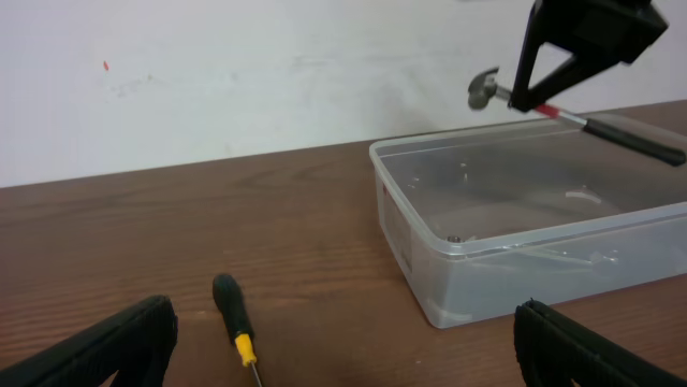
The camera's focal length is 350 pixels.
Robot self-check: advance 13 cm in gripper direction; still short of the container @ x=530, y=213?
yes

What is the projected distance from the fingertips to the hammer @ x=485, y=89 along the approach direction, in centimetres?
24.5 cm

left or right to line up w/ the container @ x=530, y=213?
right

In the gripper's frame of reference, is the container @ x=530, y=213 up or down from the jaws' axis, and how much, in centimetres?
down: 13.0 cm

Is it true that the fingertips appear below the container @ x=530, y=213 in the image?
yes

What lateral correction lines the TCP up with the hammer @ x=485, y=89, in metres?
right: 0.123 m

